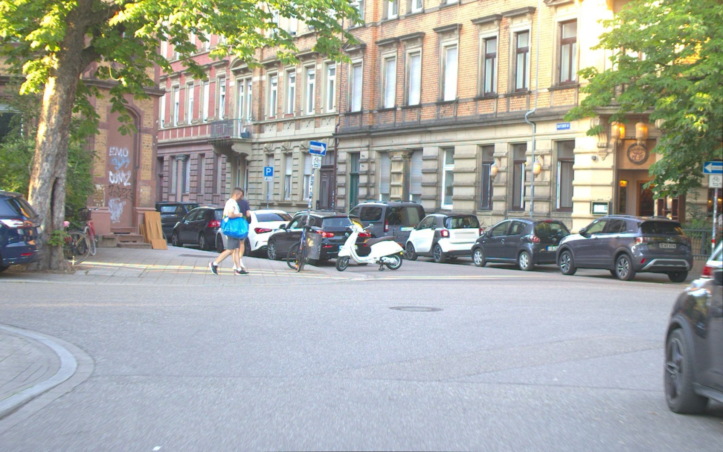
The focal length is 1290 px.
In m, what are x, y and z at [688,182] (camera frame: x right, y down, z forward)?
(8.65, -1.01, 33.89)

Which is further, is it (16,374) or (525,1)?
(525,1)

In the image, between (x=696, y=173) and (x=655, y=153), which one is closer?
(x=696, y=173)

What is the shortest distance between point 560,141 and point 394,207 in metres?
6.04

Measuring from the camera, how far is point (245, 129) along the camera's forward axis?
217 feet

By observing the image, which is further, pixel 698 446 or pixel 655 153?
pixel 655 153

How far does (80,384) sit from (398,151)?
40.5m

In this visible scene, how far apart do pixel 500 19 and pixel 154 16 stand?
22.7m

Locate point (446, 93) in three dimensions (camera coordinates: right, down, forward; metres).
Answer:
(3.19, -4.66, 47.38)

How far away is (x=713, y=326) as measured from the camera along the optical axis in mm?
9181

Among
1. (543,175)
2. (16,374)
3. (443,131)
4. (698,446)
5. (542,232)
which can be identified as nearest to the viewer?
(698,446)

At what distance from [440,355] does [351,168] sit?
41405 millimetres

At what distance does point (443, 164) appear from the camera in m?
47.5

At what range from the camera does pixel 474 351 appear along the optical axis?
1353 cm

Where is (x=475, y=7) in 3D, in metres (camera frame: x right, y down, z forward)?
(4.11, -7.51, 45.59)

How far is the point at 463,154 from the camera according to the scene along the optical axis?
4729 centimetres

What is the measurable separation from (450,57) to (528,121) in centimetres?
632

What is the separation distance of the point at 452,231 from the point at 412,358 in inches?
1044

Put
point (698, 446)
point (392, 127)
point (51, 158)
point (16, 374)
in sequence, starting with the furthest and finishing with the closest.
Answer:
1. point (392, 127)
2. point (51, 158)
3. point (16, 374)
4. point (698, 446)

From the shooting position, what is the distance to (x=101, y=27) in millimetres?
25674

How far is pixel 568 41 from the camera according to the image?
131ft

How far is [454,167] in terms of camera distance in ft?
155

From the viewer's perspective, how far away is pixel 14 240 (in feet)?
76.8
